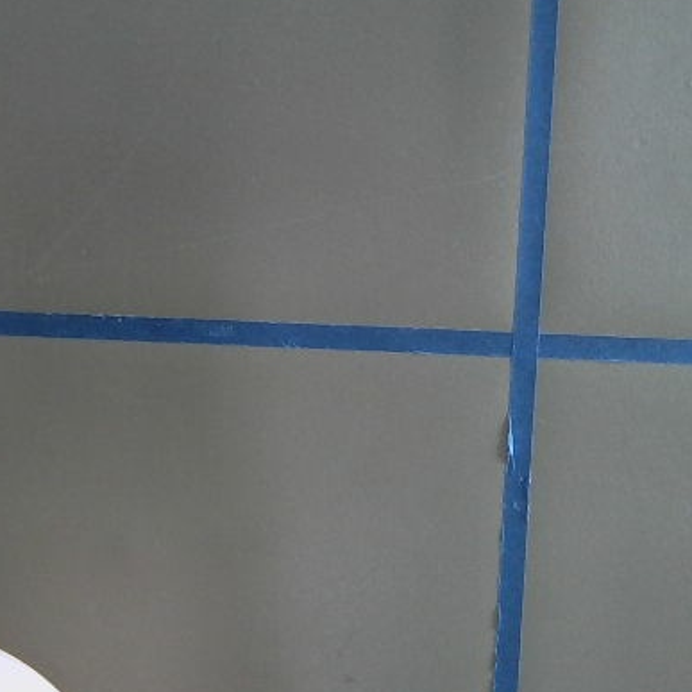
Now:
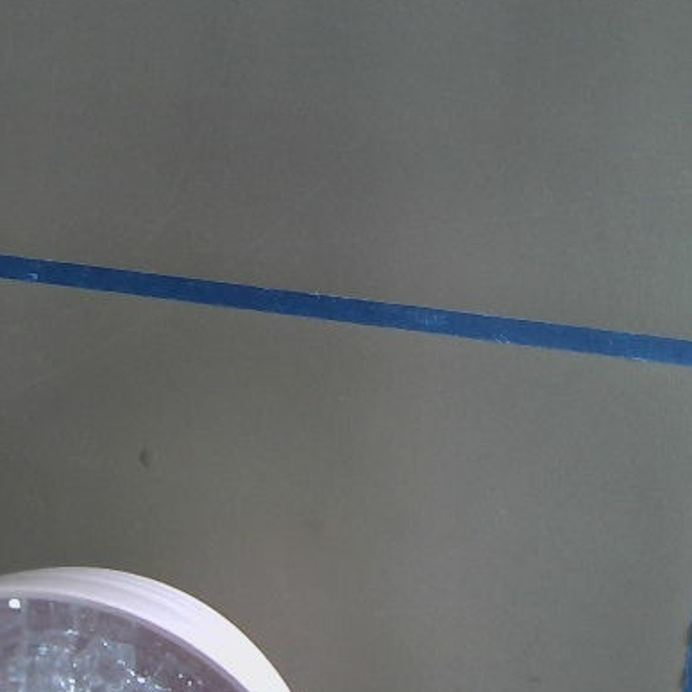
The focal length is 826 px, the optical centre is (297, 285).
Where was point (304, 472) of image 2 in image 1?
[105, 498]
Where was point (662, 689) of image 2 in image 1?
[474, 674]
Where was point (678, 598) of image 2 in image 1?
[482, 583]
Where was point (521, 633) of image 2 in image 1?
[334, 635]
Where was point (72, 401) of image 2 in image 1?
out of view
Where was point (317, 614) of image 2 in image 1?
[131, 640]
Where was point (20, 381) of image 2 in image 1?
out of view
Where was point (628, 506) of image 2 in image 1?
[427, 499]
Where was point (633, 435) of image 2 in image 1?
[426, 428]
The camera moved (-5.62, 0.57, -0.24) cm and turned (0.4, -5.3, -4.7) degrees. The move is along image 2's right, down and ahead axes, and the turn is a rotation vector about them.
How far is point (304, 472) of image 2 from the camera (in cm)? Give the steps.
Match in image 1: (105, 498)
Lens distortion: small
Corrected for the turn = (105, 498) rotated by (-0.4, 5.3, 4.7) degrees = (167, 487)
Disparity in x = 167 - 304 = -137 px
Pixels from centre = 167 - 297 = -130 px
Depth = (focal length * move right - pixels from centre * move ahead) / disparity = (826 * (-5.62) - (-130) * (-0.24)) / (-137) = (-4642.12 - 31.2) / (-137) = -4673.32 / (-137) = 34.1 cm
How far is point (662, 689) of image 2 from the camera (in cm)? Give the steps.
Match in image 1: (474, 674)
Lens distortion: small
Corrected for the turn = (474, 674) rotated by (-0.4, 5.3, 4.7) degrees = (522, 707)
Disparity in x = 522 - 662 = -140 px
Pixels from centre = 522 - 297 = 225 px
Depth = (focal length * move right - pixels from centre * move ahead) / disparity = (826 * (-5.62) - 225 * (-0.24)) / (-140) = (-4642.12 - (-54)) / (-140) = -4588.12 / (-140) = 32.8 cm
